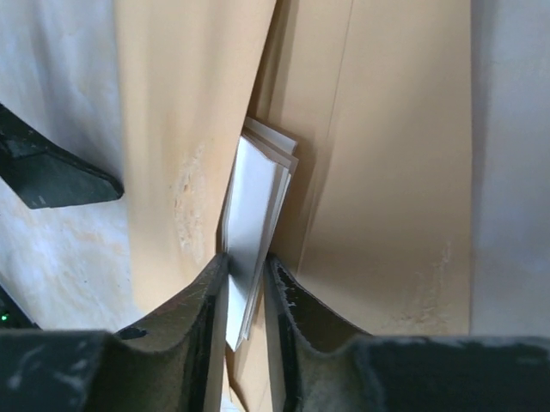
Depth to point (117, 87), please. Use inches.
6.8
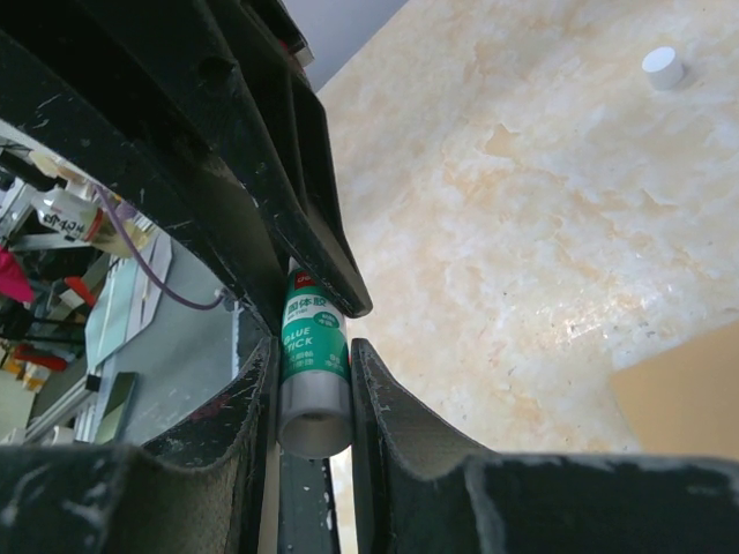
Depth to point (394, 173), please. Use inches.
20.7
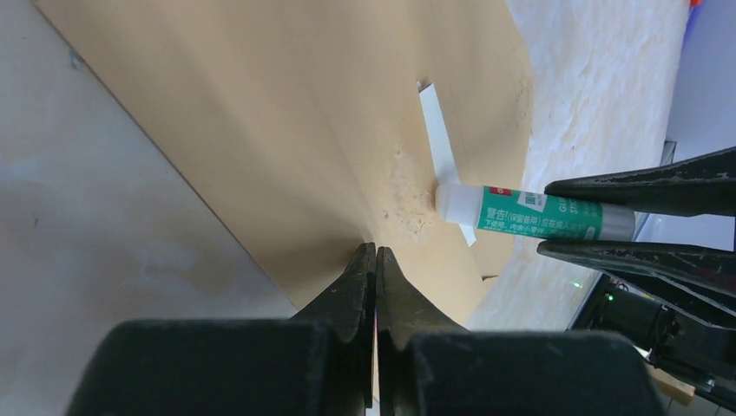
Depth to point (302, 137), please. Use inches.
4.7
